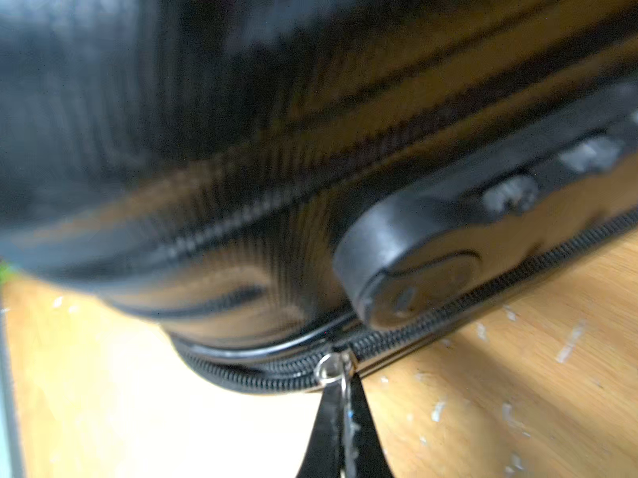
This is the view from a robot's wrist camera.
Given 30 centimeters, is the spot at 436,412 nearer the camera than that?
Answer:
yes
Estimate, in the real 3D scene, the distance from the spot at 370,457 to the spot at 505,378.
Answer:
roughly 13.6 centimeters
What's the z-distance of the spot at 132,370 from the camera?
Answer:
roughly 22.7 centimeters
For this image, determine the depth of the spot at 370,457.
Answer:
roughly 6.5 centimeters
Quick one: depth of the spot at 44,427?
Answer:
roughly 22.2 centimeters
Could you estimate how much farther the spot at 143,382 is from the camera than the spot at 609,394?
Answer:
roughly 7.8 centimeters
